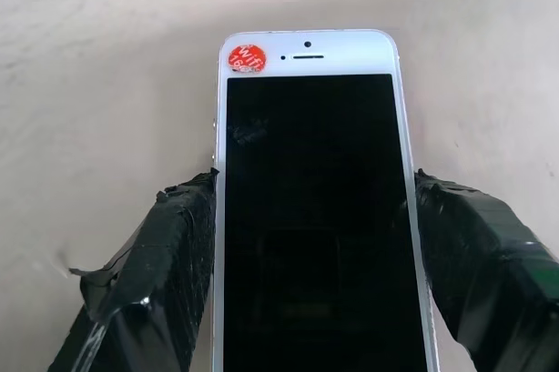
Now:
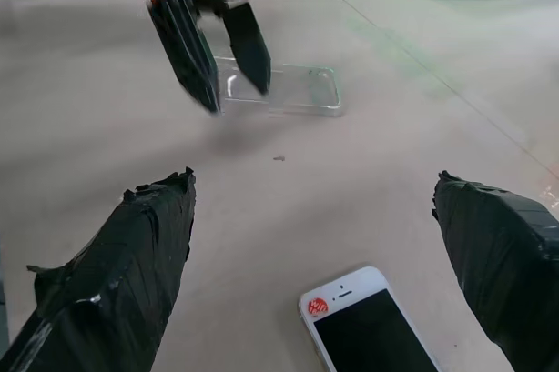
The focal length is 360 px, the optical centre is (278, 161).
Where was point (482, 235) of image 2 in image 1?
on the gripper
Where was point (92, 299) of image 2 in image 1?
on the gripper
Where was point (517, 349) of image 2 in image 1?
on the gripper
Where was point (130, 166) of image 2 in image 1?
out of view
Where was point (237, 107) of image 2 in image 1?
out of view
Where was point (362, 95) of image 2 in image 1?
out of view
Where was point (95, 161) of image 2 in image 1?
out of view
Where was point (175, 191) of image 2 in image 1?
on the gripper
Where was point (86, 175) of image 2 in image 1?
out of view
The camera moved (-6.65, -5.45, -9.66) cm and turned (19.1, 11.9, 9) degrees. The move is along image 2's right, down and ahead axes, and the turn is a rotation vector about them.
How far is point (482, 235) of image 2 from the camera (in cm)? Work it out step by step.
In image 1: it moves with the camera, so can't triangulate
Depth ≈ 7.6 cm
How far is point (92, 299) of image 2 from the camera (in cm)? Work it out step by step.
In image 1: it moves with the camera, so can't triangulate
Depth ≈ 5.5 cm
